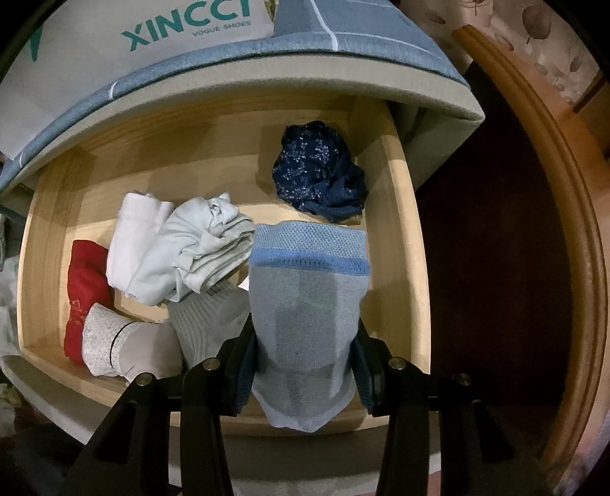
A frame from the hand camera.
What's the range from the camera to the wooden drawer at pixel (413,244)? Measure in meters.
0.141m
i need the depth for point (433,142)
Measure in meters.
0.133m
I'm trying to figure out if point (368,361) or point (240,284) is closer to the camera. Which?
point (368,361)
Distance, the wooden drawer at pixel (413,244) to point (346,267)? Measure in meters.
0.079m
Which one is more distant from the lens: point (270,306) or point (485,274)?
point (485,274)
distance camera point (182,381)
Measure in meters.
0.072m
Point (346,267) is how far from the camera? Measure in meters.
0.087m
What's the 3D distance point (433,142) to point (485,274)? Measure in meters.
0.137m
